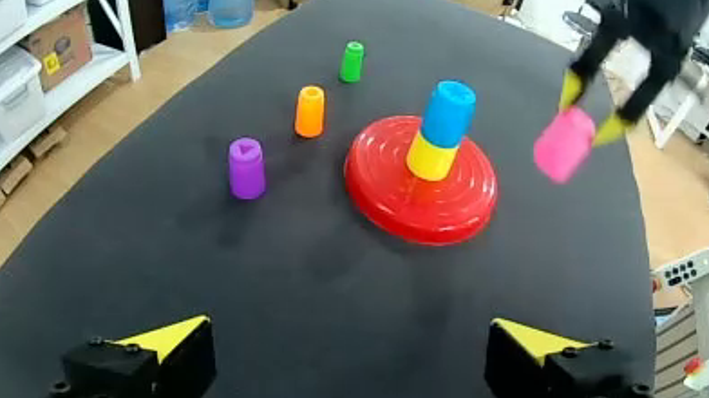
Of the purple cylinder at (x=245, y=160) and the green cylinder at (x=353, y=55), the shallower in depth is the purple cylinder.
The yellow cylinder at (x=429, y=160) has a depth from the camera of 37.7 cm.
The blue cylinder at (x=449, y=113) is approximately 4.0 cm in width.
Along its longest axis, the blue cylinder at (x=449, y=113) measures 6.6 cm.
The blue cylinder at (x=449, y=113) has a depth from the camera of 33.4 cm.
